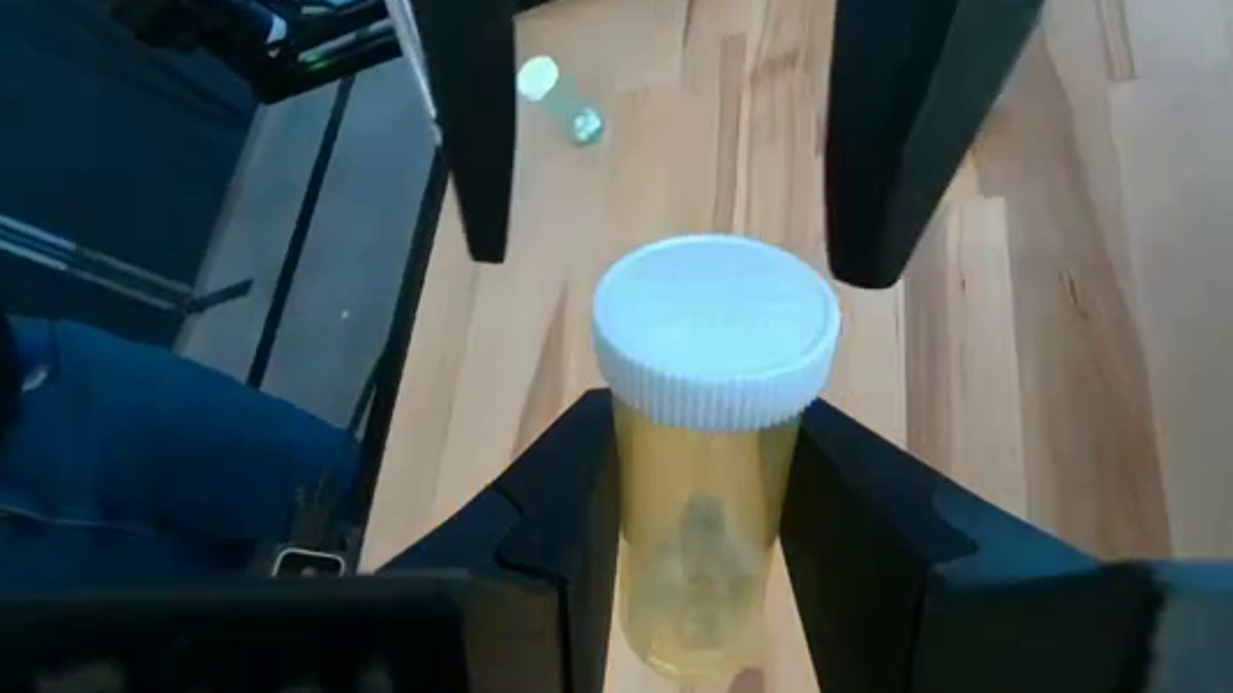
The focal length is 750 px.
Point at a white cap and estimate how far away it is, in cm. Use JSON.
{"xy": [714, 308], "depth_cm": 8.3}
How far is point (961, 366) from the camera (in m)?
0.315
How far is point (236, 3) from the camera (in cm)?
64.2
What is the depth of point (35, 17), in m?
1.945
